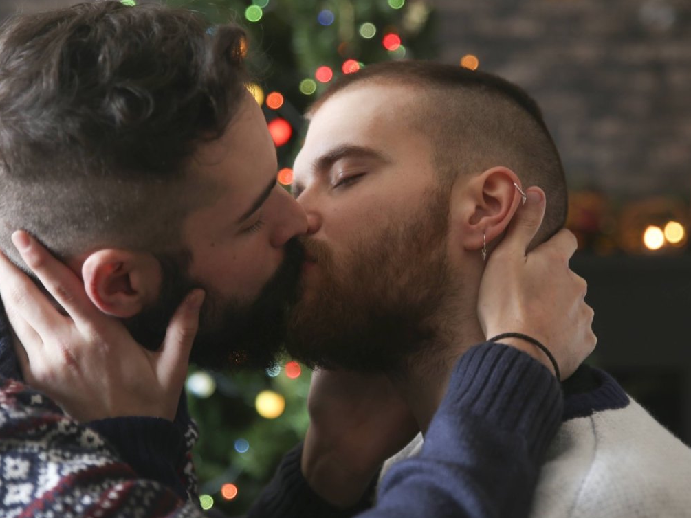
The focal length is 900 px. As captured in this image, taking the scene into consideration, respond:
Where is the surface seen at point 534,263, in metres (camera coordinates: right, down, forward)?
(0.27, 0.01, 1.28)

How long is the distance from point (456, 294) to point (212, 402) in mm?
1472

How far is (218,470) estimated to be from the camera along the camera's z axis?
8.66ft

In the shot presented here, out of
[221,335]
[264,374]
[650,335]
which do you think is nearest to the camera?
[221,335]

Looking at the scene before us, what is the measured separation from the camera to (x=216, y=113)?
3.67 feet

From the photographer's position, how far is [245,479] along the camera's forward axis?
265 cm

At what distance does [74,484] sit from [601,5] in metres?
3.64

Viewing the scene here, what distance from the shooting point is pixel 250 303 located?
1271 millimetres

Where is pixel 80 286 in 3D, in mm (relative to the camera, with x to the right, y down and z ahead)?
(-335, 35, 1132)

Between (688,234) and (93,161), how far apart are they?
317cm

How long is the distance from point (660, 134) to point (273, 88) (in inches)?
82.3

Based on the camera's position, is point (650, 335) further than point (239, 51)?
Yes

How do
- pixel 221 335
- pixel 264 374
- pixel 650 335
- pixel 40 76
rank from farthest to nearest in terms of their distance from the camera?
pixel 650 335 → pixel 264 374 → pixel 221 335 → pixel 40 76

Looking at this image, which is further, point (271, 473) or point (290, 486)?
point (271, 473)

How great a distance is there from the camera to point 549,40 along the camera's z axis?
401cm

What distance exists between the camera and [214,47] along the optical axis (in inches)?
44.5

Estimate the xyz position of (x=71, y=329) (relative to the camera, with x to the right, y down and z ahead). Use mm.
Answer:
(-343, 88, 1123)

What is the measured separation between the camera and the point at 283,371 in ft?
7.79

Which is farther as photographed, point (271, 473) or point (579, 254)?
point (579, 254)

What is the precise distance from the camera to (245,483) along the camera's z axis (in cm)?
264

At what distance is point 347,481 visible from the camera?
1.46 m

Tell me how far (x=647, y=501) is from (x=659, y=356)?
2752 mm

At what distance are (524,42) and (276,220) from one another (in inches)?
120
